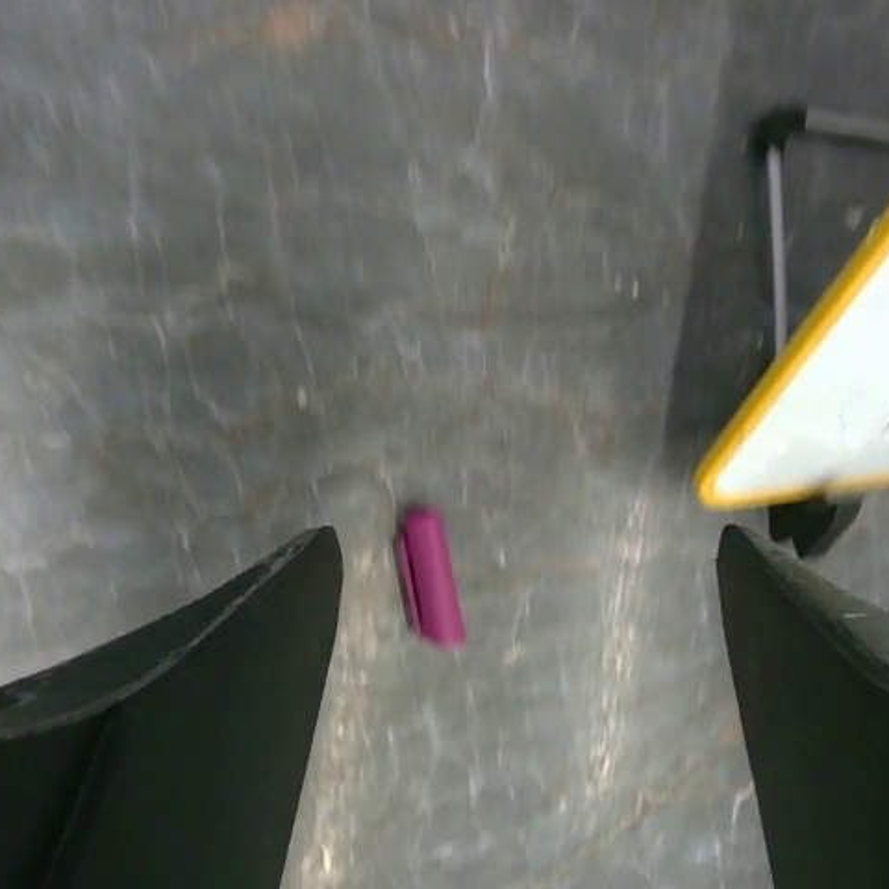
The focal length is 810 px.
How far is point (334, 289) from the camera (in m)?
0.233
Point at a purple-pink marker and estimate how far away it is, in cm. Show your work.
Location: (425, 545)
Edge pixels: (413, 508), (441, 646)
Apparent size = √((441 − 413)² + (646 − 508)²) = 141 px
Real size ≈ 4.3 cm
Distance from the camera = focal length × real size ÷ apparent size = 810 × 4.3 ÷ 141 = 24.7 cm
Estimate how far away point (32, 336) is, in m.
0.197
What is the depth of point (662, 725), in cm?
29.5
